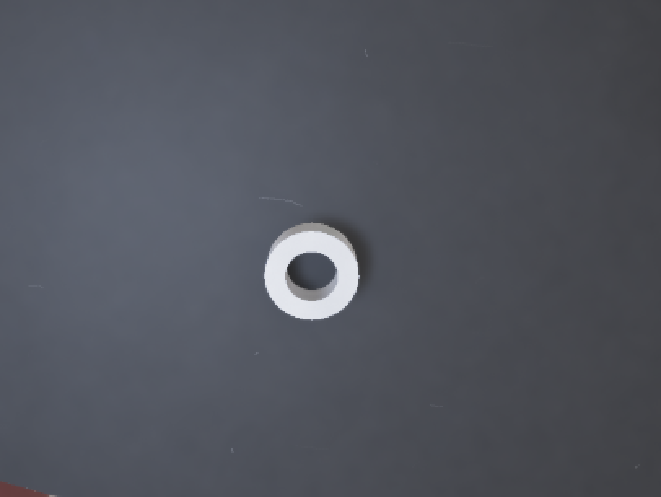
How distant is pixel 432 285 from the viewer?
1.348 ft

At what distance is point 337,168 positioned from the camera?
0.387 metres

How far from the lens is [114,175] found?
1.263 ft

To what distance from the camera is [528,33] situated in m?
0.367

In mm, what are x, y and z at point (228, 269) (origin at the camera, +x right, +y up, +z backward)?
(-65, -14, -405)

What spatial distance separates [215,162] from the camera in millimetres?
384

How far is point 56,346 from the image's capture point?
0.419m

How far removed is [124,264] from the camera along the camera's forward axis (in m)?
0.402

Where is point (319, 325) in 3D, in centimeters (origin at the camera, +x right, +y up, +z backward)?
(-0.7, -5.0, -41.8)

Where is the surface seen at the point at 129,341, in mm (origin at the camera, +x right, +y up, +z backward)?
(-135, -62, -419)

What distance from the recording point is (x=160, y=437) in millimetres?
442

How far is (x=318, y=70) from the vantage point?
37.0cm
